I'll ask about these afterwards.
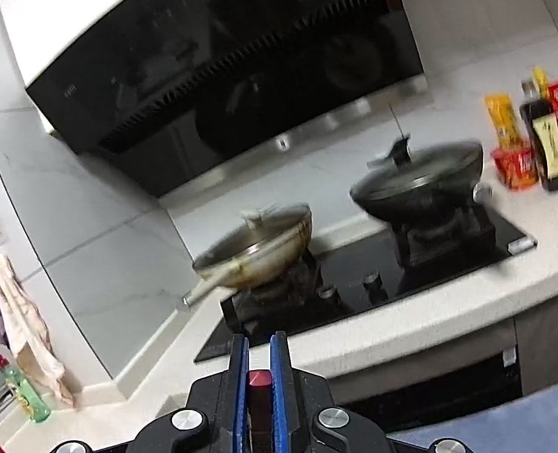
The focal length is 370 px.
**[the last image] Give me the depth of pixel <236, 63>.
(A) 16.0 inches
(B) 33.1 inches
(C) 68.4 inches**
B

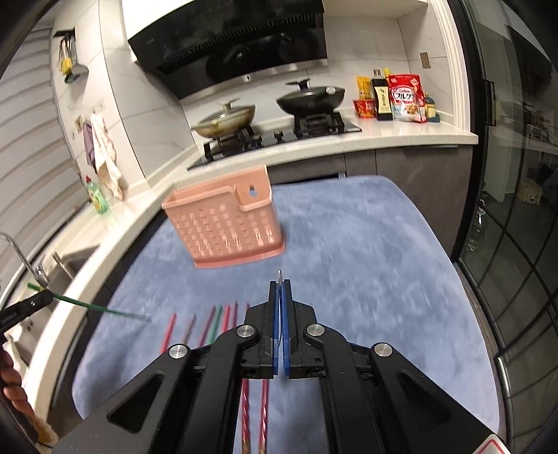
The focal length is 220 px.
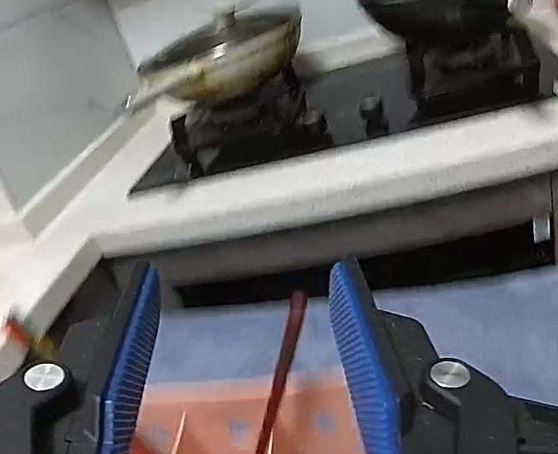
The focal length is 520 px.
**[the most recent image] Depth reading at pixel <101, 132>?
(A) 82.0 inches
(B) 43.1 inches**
B

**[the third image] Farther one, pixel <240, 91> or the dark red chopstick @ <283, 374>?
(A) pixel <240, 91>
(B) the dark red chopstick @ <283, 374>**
A

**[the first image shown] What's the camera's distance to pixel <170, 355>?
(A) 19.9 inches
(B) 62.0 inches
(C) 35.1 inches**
C

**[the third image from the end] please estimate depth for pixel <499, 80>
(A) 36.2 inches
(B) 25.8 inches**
A

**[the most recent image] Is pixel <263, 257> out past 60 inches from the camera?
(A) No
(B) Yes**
A

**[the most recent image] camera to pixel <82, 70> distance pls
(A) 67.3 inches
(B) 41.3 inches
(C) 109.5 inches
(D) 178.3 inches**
B

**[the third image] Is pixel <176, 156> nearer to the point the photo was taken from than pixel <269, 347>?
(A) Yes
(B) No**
B

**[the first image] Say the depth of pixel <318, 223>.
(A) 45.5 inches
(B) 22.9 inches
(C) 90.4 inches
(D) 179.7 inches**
A

